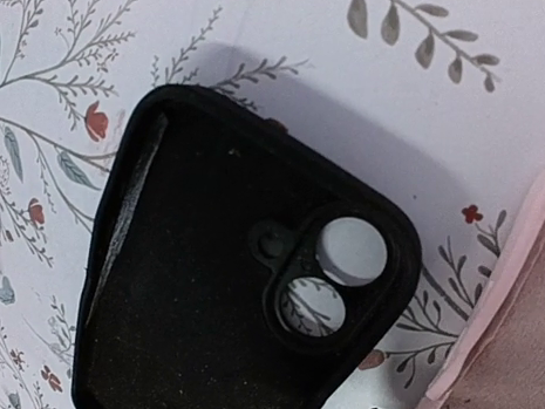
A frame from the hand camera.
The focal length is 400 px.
**Question:** Guess how far the black case at <213, 301> is from the lens.
Options: 2.0 in | 4.1 in
**Answer:** 4.1 in

**Question:** As seen in the photo, which lies farther from the camera: point <27, 154> or point <486, 138>?
Options: point <27, 154> | point <486, 138>
**Answer:** point <27, 154>

**Question:** Compare the depth of point <168, 400> and point <246, 247>. Which is farther?
Options: point <246, 247> | point <168, 400>
**Answer:** point <168, 400>

